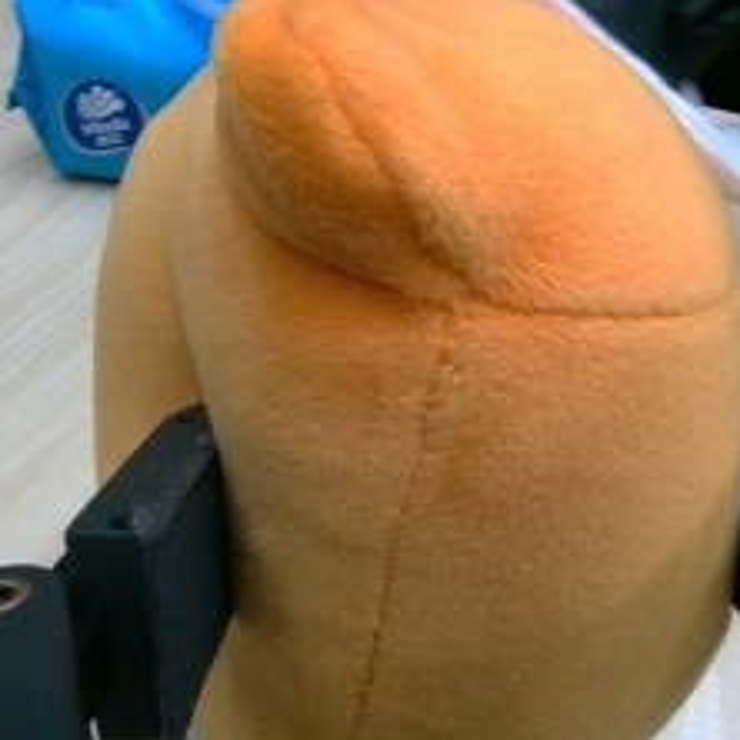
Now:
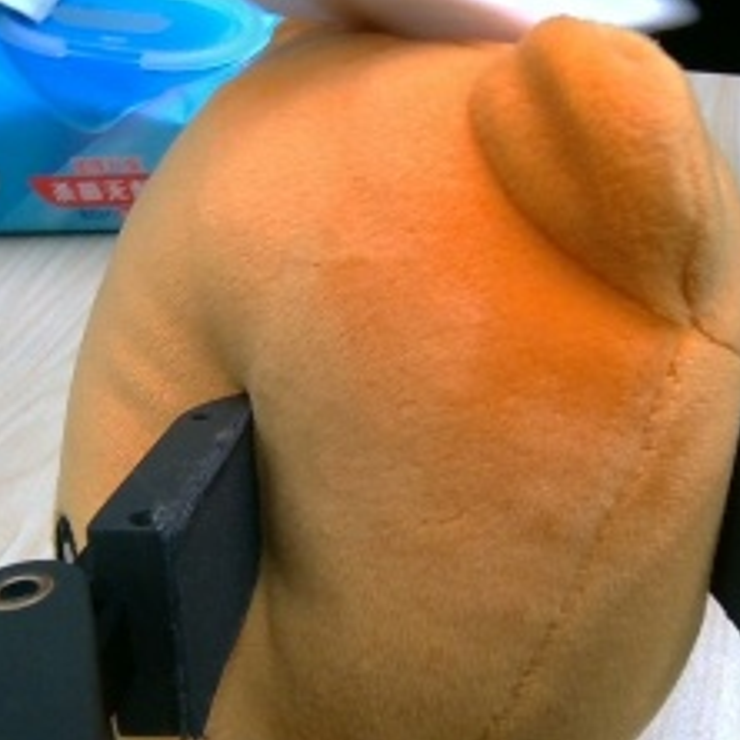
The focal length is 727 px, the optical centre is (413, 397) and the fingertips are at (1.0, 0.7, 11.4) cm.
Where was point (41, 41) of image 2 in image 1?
[209, 4]
